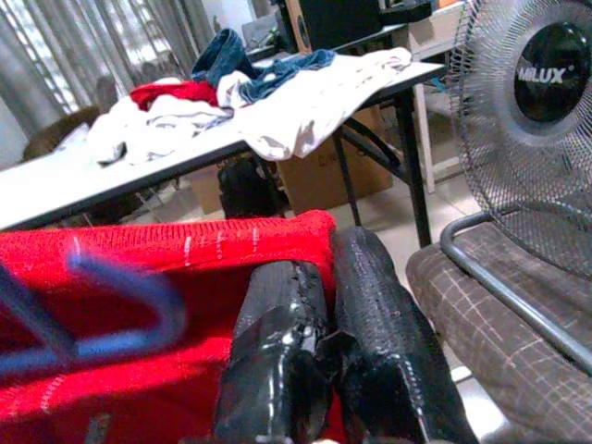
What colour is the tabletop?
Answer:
The tabletop is white.
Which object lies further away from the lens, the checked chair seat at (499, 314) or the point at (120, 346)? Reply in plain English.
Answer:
Ranking the checked chair seat at (499, 314) and the point at (120, 346) by depth, the farther comes out as the checked chair seat.
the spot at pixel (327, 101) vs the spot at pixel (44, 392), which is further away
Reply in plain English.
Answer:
Of the spot at pixel (327, 101) and the spot at pixel (44, 392), the more remote from the camera is the spot at pixel (327, 101).
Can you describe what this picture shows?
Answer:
A black gripper is at a piece of red fabric in a room with clothes piled on a white table and a fan resting on a cushioned seat.
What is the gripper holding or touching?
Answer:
A piece of red fabric
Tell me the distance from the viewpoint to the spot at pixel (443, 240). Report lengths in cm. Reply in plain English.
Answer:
From where the picture was taken, the spot at pixel (443, 240) is about 68.0 cm away.
